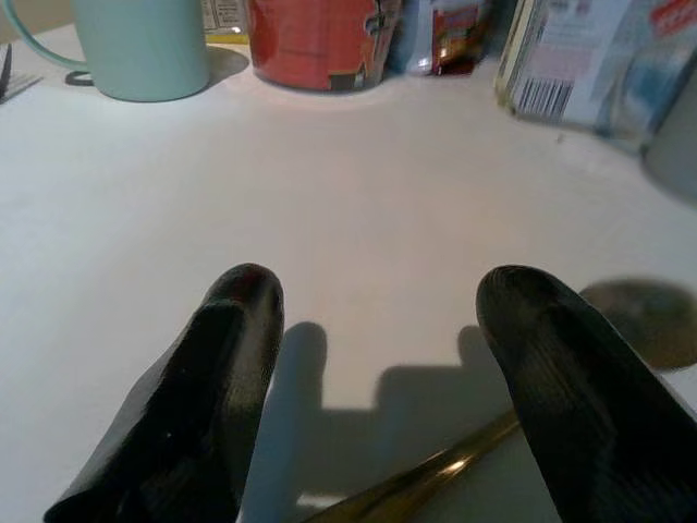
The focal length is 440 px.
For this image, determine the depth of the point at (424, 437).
Approximately 12.8 centimeters
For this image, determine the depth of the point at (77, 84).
Approximately 30.8 centimeters
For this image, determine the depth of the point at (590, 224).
Approximately 21.7 centimeters
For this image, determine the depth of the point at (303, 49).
Approximately 29.9 centimeters
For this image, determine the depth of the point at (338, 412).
Approximately 13.2 centimeters
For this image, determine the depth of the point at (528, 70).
Approximately 29.1 centimeters
